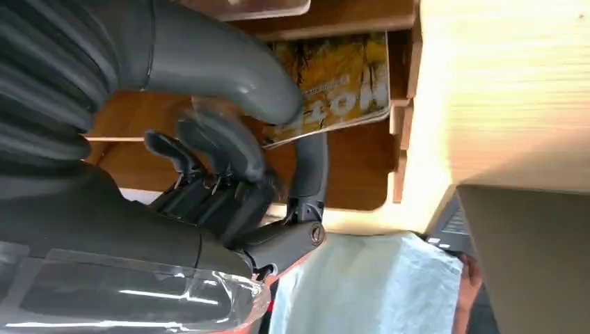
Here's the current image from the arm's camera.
1. Which is at less depth: the spot at pixel [537, 298] or the spot at pixel [499, 184]?
The spot at pixel [537, 298].
2. Of the spot at pixel [342, 298] and the spot at pixel [467, 213], which is a longer way from the camera?
The spot at pixel [342, 298].
3. In this picture, how far from the camera is the spot at pixel [332, 280]?
Around 60.1 cm.
4. Camera-to-spot at pixel [452, 63] range?
Around 22.3 cm.
5. What depth does the camera see the spot at pixel [415, 239] at?
Around 56.6 cm.
6. how far is the spot at pixel [342, 298] from the spot at pixel [415, 239] in real life
Around 17.8 cm.
